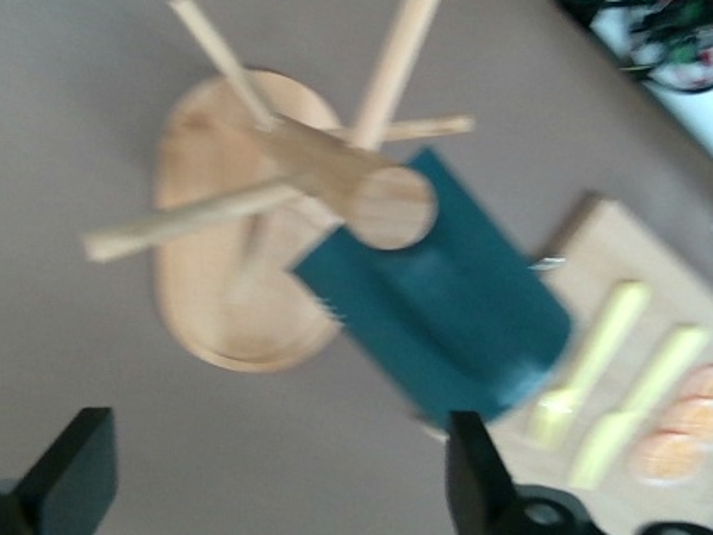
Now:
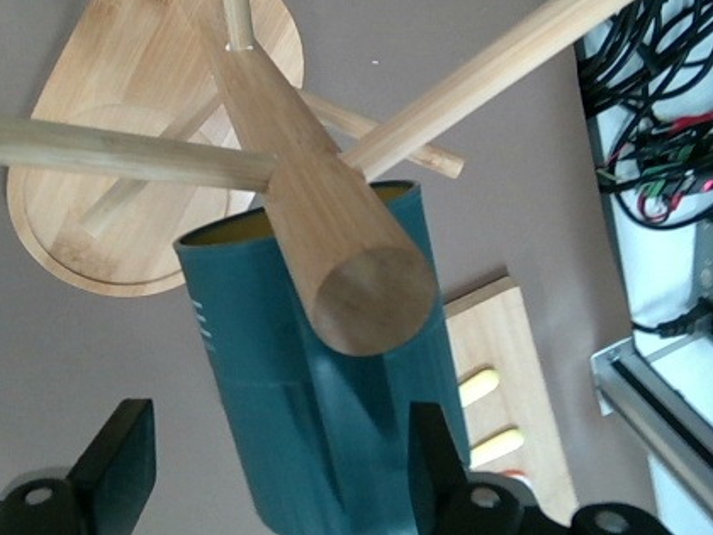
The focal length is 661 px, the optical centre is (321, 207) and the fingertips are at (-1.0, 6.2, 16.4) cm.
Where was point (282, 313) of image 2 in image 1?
[364, 265]
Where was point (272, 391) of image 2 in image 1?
[393, 328]
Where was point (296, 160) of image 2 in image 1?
[320, 162]
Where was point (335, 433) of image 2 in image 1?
[435, 323]
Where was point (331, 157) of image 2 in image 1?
[339, 147]
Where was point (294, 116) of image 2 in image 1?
[312, 140]
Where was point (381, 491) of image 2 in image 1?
[481, 344]
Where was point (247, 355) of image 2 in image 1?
[368, 312]
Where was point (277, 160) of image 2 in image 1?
[312, 170]
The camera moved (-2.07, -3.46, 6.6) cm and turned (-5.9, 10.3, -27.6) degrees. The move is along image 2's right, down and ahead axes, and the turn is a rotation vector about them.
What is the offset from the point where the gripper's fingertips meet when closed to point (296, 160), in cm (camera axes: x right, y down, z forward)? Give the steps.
Same point in image 1: (320, 162)
Lens distortion: small
Corrected for the turn = (320, 162) rotated by (5.9, -10.3, 27.6) degrees = (242, 71)
Disparity in y = 71 - 160 = -89 px
Pixels from centre = 71 - 207 = -136 px
Depth = (focal length * move down - pixels from centre * move ahead) / disparity = (661 * (-3.46) - (-136) * 6.6) / (-89) = (-2287.06 - (-897.6)) / (-89) = -1389.46 / (-89) = 15.6 cm
Right of the camera = (x - centre x) * depth / focal length = (296 - 321) * 15.6 / 661 = -0.6 cm
Down from the camera = (y - centre y) * depth / focal length = (160 - 207) * 15.6 / 661 = -1.1 cm
From the fingertips = (right, down, depth) - fingertips = (-0.6, -1.1, 15.6) - (-1.0, 6.2, 16.4) = (0.4, -7.3, -0.8) cm
Between the fingers? no
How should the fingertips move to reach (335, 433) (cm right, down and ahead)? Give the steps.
Same point in image 1: (435, 323)
Lens distortion: small
Corrected for the turn = (435, 323) rotated by (5.9, -10.3, 27.6) degrees = (270, 266)
Disparity in y = 266 - 433 = -167 px
Pixels from centre = 266 - 207 = 59 px
Depth = (focal length * move down - pixels from centre * move ahead) / disparity = (661 * (-3.46) - 59 * 6.6) / (-167) = (-2287.06 - 389.4) / (-167) = -2676.46 / (-167) = 16.0 cm
Right of the camera = (x - centre x) * depth / focal length = (335 - 321) * 16.0 / 661 = 0.3 cm
Down from the camera = (y - centre y) * depth / focal length = (433 - 207) * 16.0 / 661 = 5.5 cm
From the fingertips = (right, down, depth) - fingertips = (0.3, 5.5, 16.0) - (-1.0, 6.2, 16.4) = (1.3, -0.7, -0.4) cm
Between the fingers? yes
